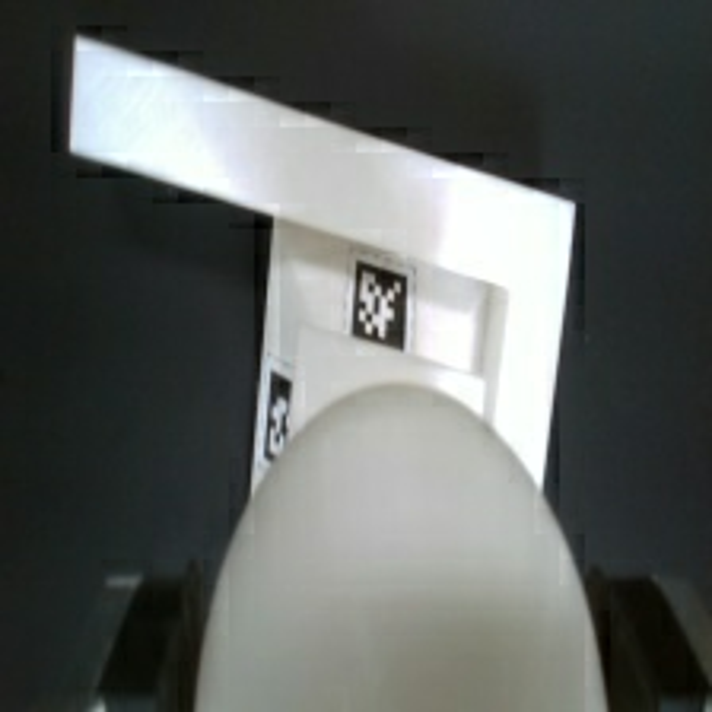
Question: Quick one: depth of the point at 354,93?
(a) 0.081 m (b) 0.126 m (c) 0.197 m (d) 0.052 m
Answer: c

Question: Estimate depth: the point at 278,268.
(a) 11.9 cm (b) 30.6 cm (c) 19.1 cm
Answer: c

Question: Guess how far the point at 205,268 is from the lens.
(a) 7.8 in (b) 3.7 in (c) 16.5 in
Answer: a

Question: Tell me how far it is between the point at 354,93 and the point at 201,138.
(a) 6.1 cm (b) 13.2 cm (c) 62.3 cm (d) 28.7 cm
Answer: a

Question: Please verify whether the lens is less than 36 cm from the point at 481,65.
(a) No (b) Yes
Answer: b

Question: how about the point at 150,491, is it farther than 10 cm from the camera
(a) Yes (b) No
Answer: a

